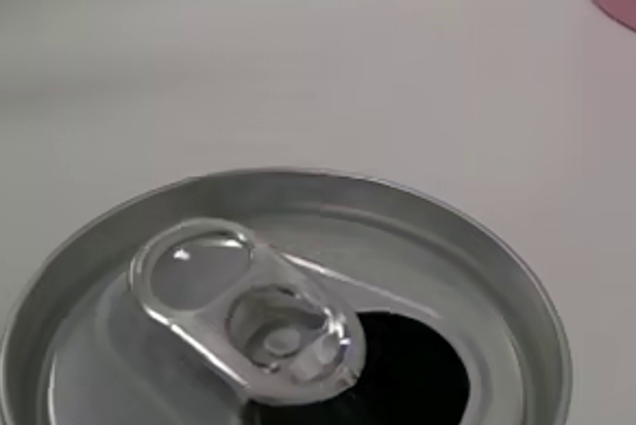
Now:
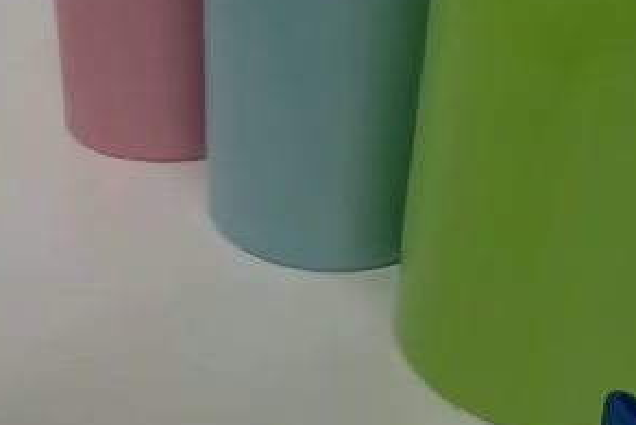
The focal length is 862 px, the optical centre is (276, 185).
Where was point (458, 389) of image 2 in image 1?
out of view
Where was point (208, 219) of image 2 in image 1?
out of view
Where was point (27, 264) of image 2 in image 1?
out of view
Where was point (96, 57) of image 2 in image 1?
out of view
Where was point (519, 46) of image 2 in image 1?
out of view
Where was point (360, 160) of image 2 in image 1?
out of view
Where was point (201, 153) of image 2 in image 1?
out of view
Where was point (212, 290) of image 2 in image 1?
out of view
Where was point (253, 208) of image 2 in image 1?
out of view
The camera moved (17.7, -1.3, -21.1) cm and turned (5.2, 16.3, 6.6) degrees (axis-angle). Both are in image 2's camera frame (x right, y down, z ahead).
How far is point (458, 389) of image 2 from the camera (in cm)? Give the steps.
In image 1: out of view, so can't triangulate
Depth ≈ 39.7 cm
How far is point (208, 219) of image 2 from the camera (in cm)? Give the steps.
In image 1: out of view, so can't triangulate
Depth ≈ 53.5 cm
